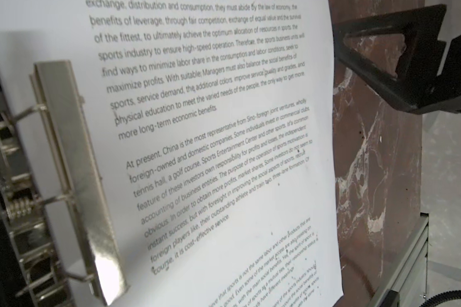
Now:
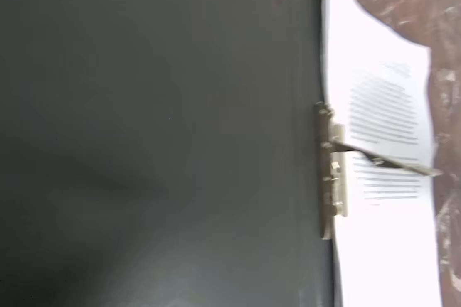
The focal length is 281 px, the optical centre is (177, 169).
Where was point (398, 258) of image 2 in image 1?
[282, 275]
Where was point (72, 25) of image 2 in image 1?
out of view
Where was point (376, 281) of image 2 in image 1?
out of view
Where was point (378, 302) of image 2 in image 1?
out of view
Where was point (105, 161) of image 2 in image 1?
out of view
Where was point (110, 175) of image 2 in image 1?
out of view
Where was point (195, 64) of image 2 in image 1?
out of view
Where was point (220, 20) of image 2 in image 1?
out of view
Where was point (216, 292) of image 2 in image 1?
out of view
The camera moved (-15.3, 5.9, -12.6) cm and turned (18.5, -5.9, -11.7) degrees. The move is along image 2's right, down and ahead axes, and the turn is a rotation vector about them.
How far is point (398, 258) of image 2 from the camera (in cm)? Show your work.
Same point in image 1: (282, 275)
Lens distortion: small, but non-square pixels can throw off triangulation
Depth ≈ 28.2 cm
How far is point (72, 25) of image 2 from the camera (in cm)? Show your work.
Same point in image 1: out of view, so can't triangulate
Depth ≈ 12.0 cm
